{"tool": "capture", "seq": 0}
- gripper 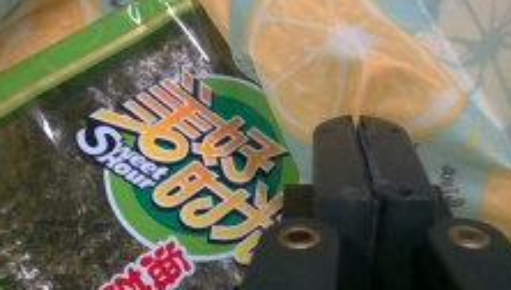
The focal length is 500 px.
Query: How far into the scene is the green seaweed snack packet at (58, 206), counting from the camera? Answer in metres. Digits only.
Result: 0.124
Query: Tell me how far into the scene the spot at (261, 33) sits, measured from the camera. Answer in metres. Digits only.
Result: 0.111
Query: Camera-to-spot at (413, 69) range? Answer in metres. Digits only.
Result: 0.097
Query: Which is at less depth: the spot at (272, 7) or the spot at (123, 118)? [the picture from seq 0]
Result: spot at (272, 7)
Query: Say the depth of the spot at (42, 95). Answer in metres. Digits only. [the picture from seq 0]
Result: 0.134
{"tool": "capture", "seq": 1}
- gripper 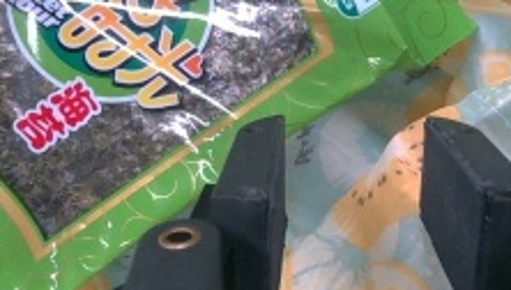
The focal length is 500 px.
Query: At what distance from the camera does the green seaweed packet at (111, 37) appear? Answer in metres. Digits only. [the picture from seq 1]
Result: 0.133
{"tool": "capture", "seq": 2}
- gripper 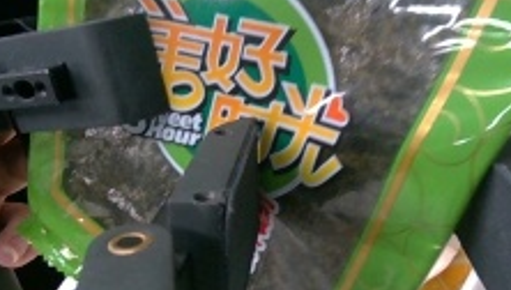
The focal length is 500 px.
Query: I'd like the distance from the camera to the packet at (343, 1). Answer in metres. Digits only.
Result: 0.103
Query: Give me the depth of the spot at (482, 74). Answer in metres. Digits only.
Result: 0.091
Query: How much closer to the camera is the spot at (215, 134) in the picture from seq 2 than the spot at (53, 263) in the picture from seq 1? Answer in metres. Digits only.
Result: 0.047
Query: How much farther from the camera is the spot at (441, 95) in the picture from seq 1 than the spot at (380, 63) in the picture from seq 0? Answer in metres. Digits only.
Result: 0.076
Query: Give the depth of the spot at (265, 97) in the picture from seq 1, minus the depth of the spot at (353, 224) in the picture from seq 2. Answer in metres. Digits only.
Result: 0.024
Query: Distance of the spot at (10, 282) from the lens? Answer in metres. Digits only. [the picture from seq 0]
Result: 0.117
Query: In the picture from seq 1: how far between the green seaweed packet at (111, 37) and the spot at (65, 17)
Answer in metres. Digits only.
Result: 0.012
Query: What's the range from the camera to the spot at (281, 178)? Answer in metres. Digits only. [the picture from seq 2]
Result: 0.121
